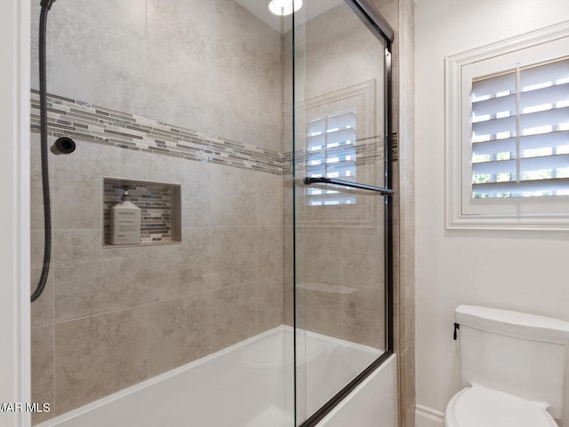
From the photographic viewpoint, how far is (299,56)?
1086 mm

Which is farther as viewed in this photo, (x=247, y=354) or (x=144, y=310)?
(x=247, y=354)

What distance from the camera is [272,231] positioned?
1.67 metres

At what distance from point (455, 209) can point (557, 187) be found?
0.42 metres

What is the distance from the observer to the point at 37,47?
104 centimetres

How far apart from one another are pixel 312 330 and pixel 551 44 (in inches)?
65.0

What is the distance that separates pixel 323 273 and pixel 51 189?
39.4 inches

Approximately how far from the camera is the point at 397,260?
160 cm

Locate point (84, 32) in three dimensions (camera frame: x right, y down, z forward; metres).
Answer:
(-0.72, -0.65, 1.16)

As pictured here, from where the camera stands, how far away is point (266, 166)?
70.0 inches

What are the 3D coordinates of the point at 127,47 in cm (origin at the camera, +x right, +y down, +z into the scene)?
(-62, -66, 126)

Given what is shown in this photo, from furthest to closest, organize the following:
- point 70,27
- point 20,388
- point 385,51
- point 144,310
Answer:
point 385,51, point 144,310, point 70,27, point 20,388

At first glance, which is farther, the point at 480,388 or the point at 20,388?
the point at 480,388

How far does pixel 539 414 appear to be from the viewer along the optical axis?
118 centimetres

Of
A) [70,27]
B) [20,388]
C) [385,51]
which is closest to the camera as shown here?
[20,388]

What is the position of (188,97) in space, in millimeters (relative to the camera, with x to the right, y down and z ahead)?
(-447, -544, 1487)

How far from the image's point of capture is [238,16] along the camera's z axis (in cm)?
166

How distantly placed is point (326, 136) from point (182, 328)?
3.51 feet

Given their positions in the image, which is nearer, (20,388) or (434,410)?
(20,388)

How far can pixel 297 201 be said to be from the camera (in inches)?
42.2

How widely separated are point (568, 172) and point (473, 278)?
632mm

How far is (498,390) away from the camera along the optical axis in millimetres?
1368

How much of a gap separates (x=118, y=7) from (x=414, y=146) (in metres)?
1.52
